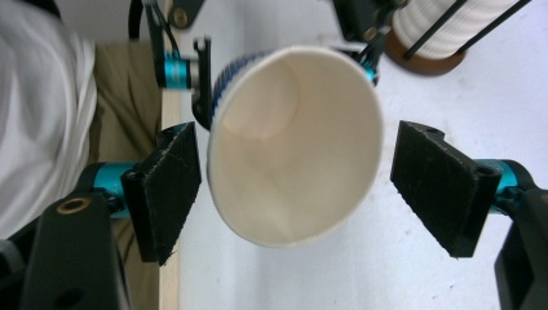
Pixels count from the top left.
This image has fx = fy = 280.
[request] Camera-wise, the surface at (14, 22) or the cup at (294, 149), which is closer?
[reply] the cup at (294, 149)
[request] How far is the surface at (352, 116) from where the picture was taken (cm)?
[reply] 12.3 centimetres
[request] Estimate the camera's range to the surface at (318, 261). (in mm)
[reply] 227 millimetres
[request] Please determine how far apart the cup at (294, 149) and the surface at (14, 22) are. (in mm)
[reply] 332 millimetres
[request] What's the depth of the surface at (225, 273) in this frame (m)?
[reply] 0.215 metres
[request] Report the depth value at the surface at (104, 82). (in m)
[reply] 0.327 metres
